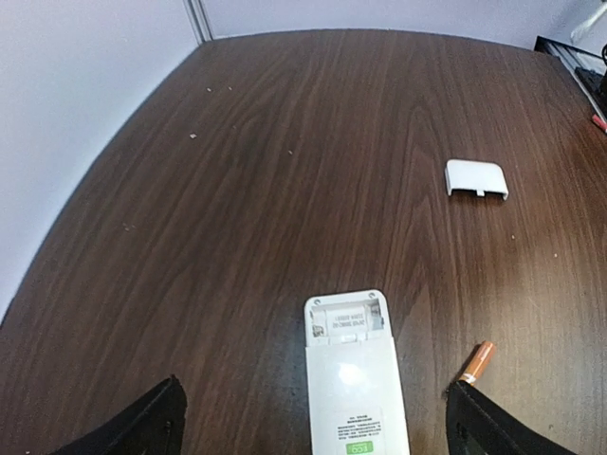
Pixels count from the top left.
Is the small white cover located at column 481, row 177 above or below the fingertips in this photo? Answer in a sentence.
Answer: The small white cover located at column 481, row 177 appears above the fingertips in the photo.
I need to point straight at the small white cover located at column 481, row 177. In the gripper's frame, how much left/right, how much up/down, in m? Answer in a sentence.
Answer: The sideways and vertical offset from the gripper's axis to the small white cover located at column 481, row 177 is 0.15 m right and 0.03 m up.
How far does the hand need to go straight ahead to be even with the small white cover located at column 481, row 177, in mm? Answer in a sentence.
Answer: The along-axis distance from the fingertips to the small white cover located at column 481, row 177 works out to 189 mm.
